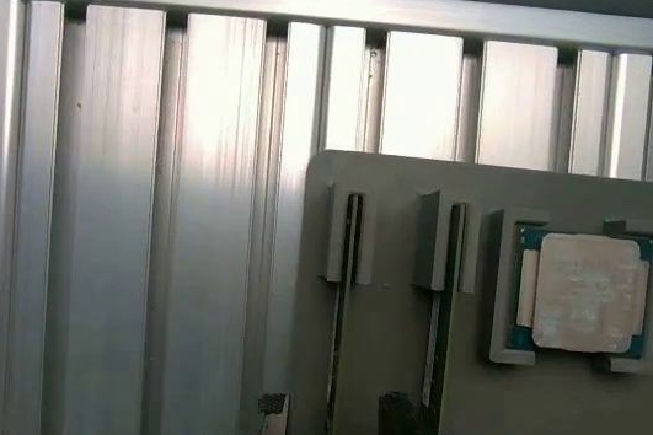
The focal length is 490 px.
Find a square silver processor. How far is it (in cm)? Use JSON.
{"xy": [582, 301], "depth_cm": 17.8}
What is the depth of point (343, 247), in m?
0.169
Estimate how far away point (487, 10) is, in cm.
19.6
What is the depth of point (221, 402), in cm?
19.5
